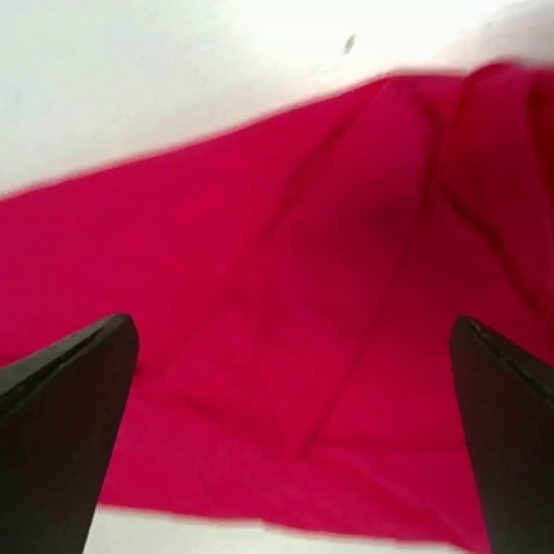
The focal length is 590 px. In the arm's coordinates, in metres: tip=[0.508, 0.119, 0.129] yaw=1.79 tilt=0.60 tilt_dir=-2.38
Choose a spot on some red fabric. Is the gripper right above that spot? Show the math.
Red fabric: at (295, 257)
Going straight down, the gripper lands at: (390, 211)
Offset right in the image ≈ -0.043 m
Offset up in the image ≈ -0.027 m
Image right, in the arm's axes = (cos(yaw), sin(yaw)) = (cos(1.79), sin(1.79)) = (-0.217, 0.976)
Image up, in the arm's axes = (-sin(yaw), cos(yaw)) = (-0.976, -0.217)
Move = offset right × image right + offset up × image up = -0.043 × (-0.217, 0.976) + (-0.027) × (-0.976, -0.217) = (0.036, -0.036) m
Goal = tip + move = (0.508, 0.119) + (0.036, -0.036) = (0.544, 0.083) m
Distance to move = √(0.036² + (-0.036)²) = 0.051 m
Lined up (within 0.02 m)? 0.051 ≥ 0.02, so no
